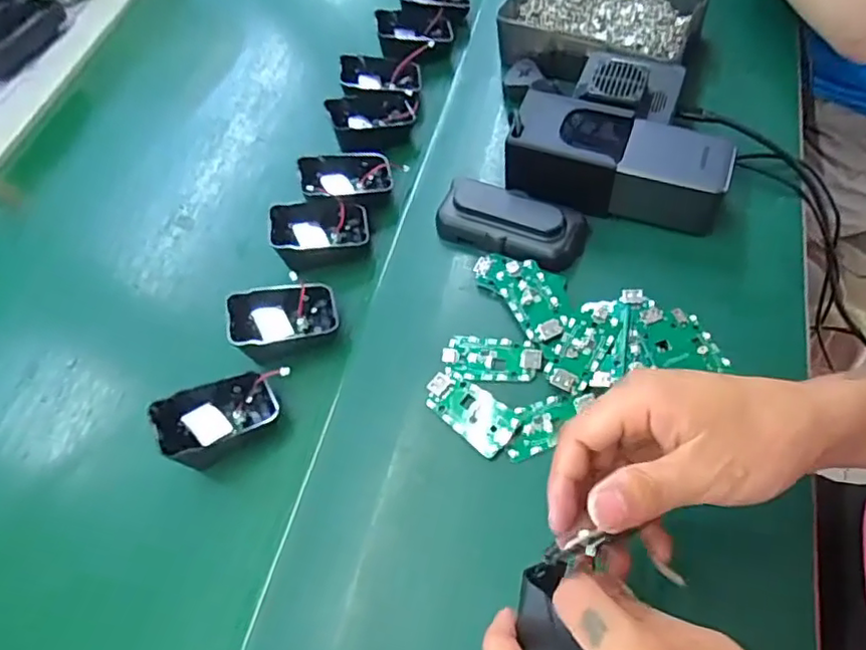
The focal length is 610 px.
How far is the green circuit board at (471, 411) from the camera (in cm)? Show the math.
Edge pixels: (432, 379), (509, 444)
True size ≈ 6.4 cm
Apparent size = √((509 - 432)² + (444 - 379)²) = 101 px
Depth = focal length × true size / apparent size = 610 × 6.4 / 101 = 38.7 cm
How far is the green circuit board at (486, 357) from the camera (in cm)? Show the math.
Edge pixels: (441, 356), (542, 368)
True size ≈ 6.8 cm
Apparent size = √((542 - 441)² + (368 - 356)²) = 102 px
Depth = focal length × true size / apparent size = 610 × 6.8 / 102 = 40.7 cm
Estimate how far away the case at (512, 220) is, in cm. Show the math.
Edge pixels: (439, 206), (584, 248)
True size ≈ 11.0 cm
Apparent size = √((584 - 439)² + (248 - 206)²) = 151 px
Depth = focal length × true size / apparent size = 610 × 11.0 / 151 = 44.4 cm
